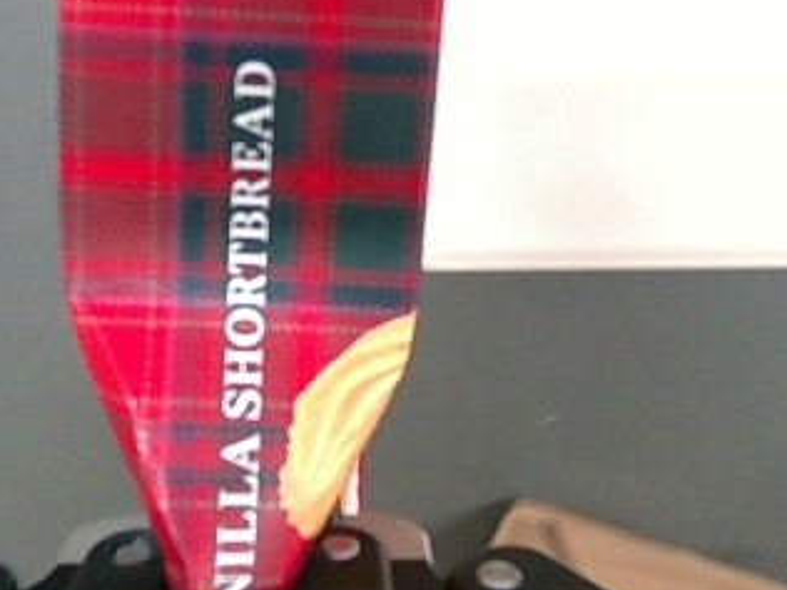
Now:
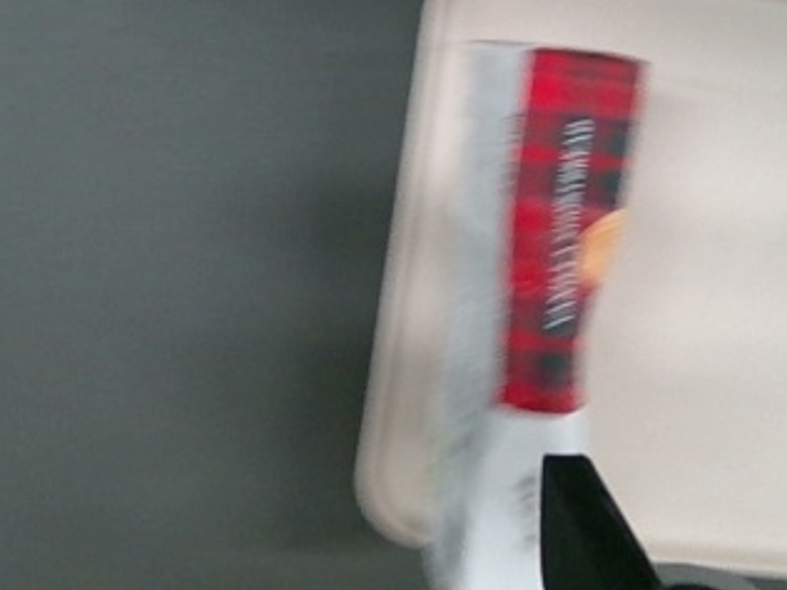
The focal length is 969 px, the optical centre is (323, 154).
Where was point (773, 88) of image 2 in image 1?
out of view
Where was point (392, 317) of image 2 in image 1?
hidden
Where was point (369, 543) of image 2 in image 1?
hidden
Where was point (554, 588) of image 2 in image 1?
on the gripper
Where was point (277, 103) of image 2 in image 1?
out of view
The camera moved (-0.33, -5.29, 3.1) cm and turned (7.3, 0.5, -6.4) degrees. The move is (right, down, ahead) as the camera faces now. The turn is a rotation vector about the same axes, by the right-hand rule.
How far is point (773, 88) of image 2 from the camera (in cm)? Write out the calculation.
Same point in image 1: out of view, so can't triangulate
Depth by eye ~ 43.0 cm
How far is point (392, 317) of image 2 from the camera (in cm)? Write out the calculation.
Same point in image 1: hidden, so can't triangulate
Depth by eye ~ 42.8 cm
